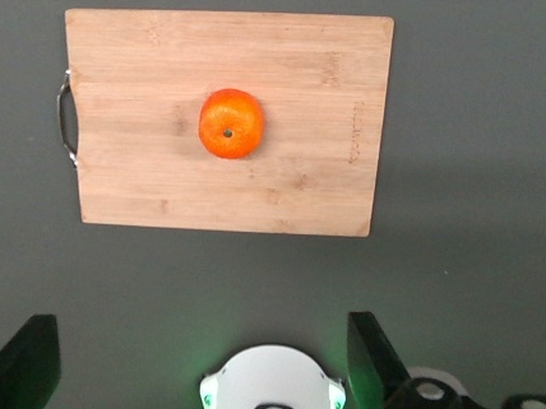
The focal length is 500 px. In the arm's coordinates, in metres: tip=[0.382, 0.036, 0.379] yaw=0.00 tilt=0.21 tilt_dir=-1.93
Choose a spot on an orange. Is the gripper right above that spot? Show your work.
Orange: at (230, 120)
Where the gripper would land: (250, 128)
Gap right in the image ≈ -0.019 m
Gap up in the image ≈ 0.008 m
Image right, in the arm's axes = (cos(yaw), sin(yaw)) = (cos(0.00), sin(0.00)) = (1.000, 0.000)
Image up, in the arm's axes = (-sin(yaw), cos(yaw)) = (0.000, 1.000)
Move = gap right × image right + gap up × image up = -0.019 × (1.000, 0.000) + 0.008 × (0.000, 1.000) = (-0.019, 0.008) m
Target = tip + move = (0.382, 0.036) + (-0.019, 0.008) = (0.363, 0.044) m
Distance to move = √((-0.019)² + 0.008²) = 0.021 m
Lined up (within 0.02 m)? 0.021 ≥ 0.02, so no
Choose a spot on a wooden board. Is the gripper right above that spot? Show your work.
Wooden board: at (146, 66)
Where the gripper would land: (250, 128)
Gap right in the image ≈ -0.110 m
Gap up in the image ≈ 0.054 m
Image right, in the arm's axes = (cos(yaw), sin(yaw)) = (cos(0.00), sin(0.00)) = (1.000, 0.000)
Image up, in the arm's axes = (-sin(yaw), cos(yaw)) = (0.000, 1.000)
Move = gap right × image right + gap up × image up = -0.110 × (1.000, 0.000) + 0.054 × (0.000, 1.000) = (-0.110, 0.054) m
Target = tip + move = (0.382, 0.036) + (-0.110, 0.054) = (0.272, 0.090) m
Distance to move = √((-0.110)² + 0.054²) = 0.123 m
Lined up (within 0.02 m)? 0.123 ≥ 0.02, so no
